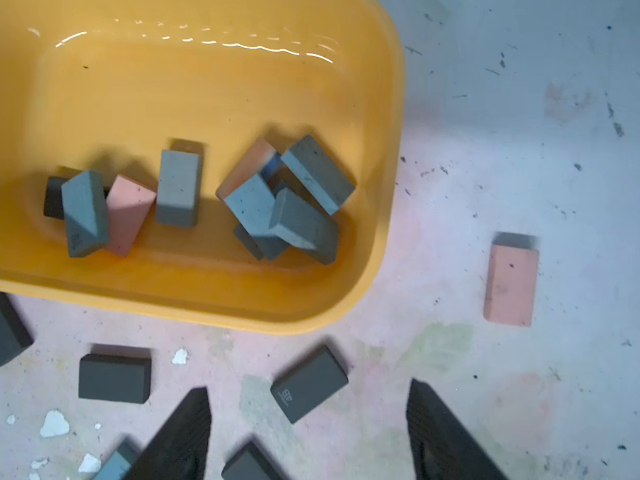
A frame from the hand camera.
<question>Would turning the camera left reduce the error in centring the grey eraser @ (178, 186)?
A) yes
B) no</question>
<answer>A</answer>
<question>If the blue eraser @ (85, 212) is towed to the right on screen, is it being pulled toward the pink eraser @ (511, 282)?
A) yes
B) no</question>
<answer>A</answer>
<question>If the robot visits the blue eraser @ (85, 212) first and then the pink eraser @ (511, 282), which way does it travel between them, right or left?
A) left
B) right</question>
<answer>B</answer>
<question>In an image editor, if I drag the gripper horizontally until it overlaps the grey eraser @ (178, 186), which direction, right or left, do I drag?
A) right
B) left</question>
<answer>B</answer>
